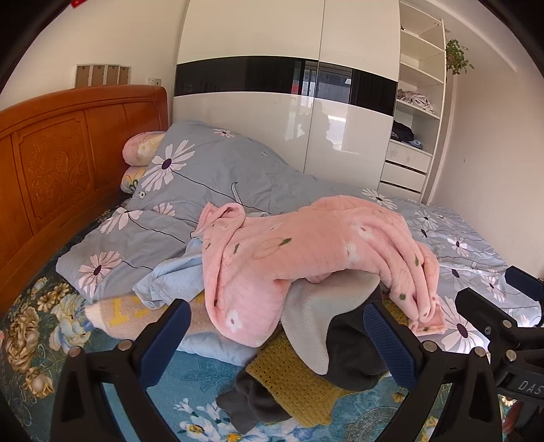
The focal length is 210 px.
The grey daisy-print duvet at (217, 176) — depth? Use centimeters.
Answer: Approx. 73.3 cm
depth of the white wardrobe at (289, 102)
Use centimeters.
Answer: Approx. 120.6 cm
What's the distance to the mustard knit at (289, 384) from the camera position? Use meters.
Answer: Approx. 0.245 m
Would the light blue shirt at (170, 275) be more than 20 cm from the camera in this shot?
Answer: Yes
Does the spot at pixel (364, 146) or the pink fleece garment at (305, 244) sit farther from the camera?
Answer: The spot at pixel (364, 146)
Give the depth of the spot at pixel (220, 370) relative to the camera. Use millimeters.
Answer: Approx. 334 mm
